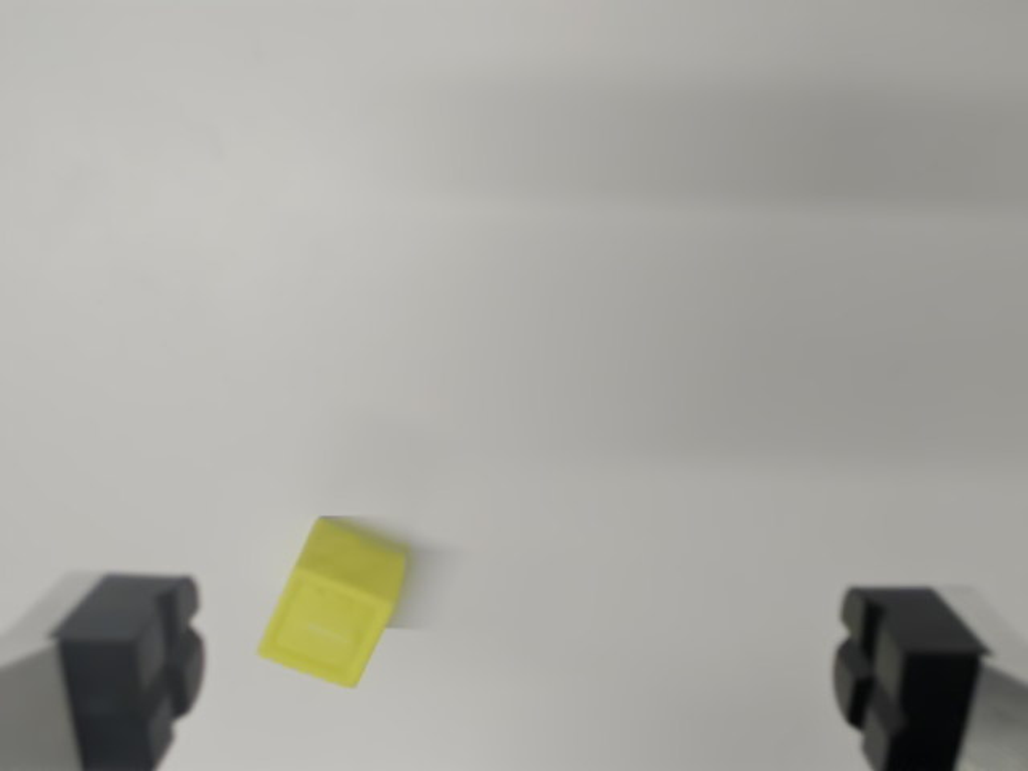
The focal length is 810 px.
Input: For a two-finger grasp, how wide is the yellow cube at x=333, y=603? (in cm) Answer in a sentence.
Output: Side to side, the width of the yellow cube at x=333, y=603 is about 5.6 centimetres.
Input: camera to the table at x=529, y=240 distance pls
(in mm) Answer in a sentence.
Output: The estimated depth of the table at x=529, y=240 from the camera is 411 millimetres.
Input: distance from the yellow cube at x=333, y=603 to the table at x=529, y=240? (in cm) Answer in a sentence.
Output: A string stretched from the yellow cube at x=333, y=603 to the table at x=529, y=240 would measure 20.8 centimetres.
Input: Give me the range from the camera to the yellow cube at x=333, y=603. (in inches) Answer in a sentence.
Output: Measured from the camera, the yellow cube at x=333, y=603 is 16.2 inches away.
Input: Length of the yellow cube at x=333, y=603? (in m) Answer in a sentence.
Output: Lengthwise, the yellow cube at x=333, y=603 comes in at around 0.081 metres.
